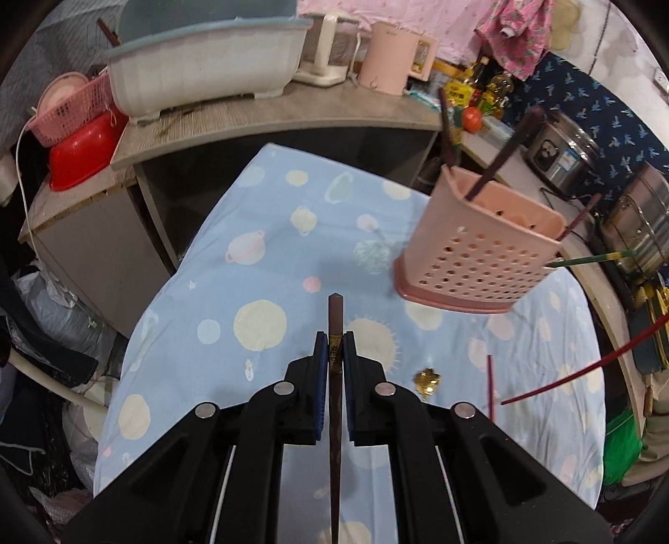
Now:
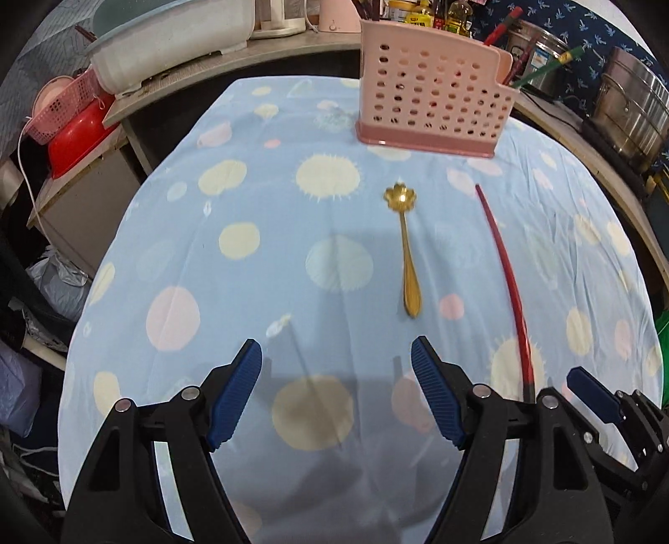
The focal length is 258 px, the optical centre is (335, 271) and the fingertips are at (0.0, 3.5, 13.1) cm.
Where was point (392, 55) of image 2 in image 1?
[465, 238]
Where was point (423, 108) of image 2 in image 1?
[469, 282]
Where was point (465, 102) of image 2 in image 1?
[508, 280]
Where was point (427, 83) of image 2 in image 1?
[484, 265]
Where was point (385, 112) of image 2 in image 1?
[433, 279]
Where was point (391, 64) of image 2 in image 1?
[460, 245]
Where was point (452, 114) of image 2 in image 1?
[491, 287]
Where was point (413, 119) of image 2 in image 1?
[456, 288]
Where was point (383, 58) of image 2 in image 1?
[455, 239]
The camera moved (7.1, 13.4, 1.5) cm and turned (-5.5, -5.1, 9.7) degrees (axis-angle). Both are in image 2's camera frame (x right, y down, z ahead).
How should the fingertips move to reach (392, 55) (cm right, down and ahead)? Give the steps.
Match in image 1: (465, 238)
Lens distortion: too large to triangulate
Depth ≈ 17.4 cm
Right of the camera ≈ 5.4 cm
Down from the camera ≈ -20.3 cm
From the fingertips = (right, down, depth) − fingertips = (5.4, -20.3, 17.4) − (0.0, 3.5, 13.1) = (5.4, -23.8, 4.3) cm
Between the fingers? no
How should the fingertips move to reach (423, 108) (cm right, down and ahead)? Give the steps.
Match in image 1: (469, 282)
Lens distortion: too large to triangulate
Depth ≈ 22.1 cm
Right of the camera ≈ 9.3 cm
Down from the camera ≈ -17.3 cm
From the fingertips = (right, down, depth) − fingertips = (9.3, -17.3, 22.1) − (0.0, 3.5, 13.1) = (9.3, -20.8, 9.0) cm
Between the fingers? no
